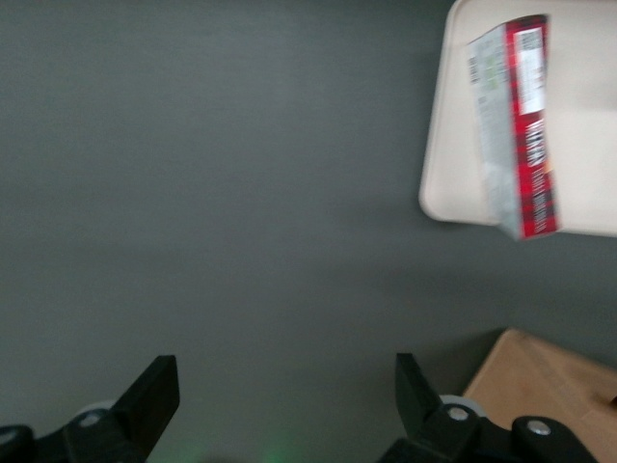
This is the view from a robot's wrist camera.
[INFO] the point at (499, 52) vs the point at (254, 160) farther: point at (254, 160)
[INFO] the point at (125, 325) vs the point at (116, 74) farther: point at (125, 325)
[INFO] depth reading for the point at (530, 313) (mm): 522
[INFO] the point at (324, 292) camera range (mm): 543
